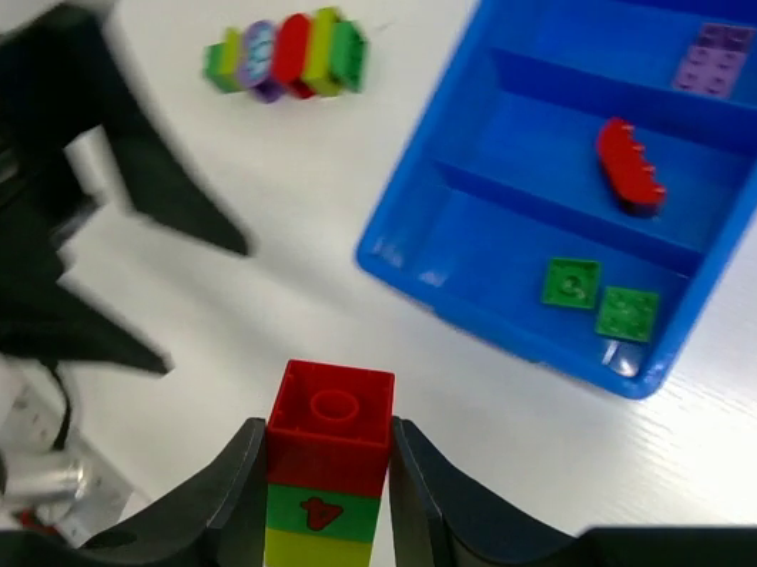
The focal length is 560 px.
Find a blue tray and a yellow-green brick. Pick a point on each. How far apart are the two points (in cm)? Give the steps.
Blue tray: pixel (496, 191), depth ≈ 38.5 cm
Yellow-green brick: pixel (310, 554), depth ≈ 16.5 cm
Offset in the image plane ≈ 20.5 cm
Depth offset = 38.5 - 16.5 = 22.0 cm
Distance = √(offset in the image plane² + depth offset²) = √(20.5² + 22.0²) = 30.1 cm
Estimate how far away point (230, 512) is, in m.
0.086
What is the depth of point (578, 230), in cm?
37.3
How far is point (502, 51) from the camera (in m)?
0.371
